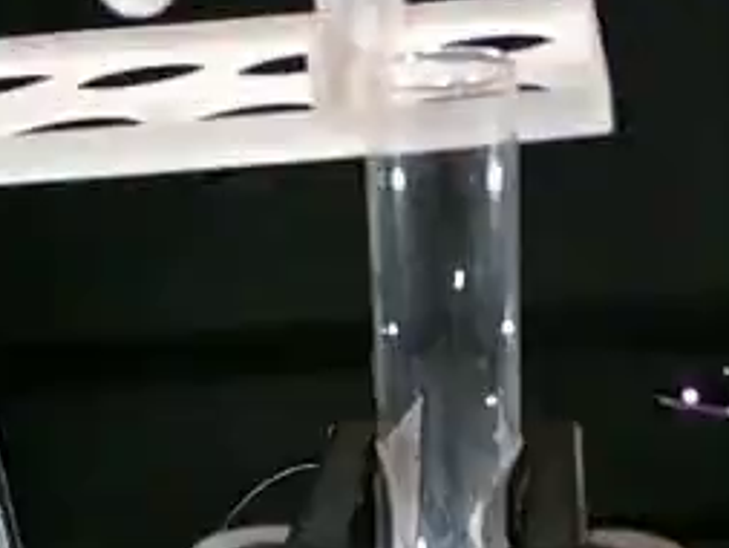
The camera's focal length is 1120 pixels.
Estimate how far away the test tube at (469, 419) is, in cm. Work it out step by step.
Real size ≈ 1.7 cm
Edges: (378, 420), (520, 419)
Apparent size = √((520 − 378)² + (420 − 419)²) = 142 px
Depth = focal length × real size ÷ apparent size = 1120 × 1.7 ÷ 142 = 13.4 cm
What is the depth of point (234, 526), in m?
1.620
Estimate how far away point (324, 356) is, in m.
1.548
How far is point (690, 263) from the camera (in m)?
1.499
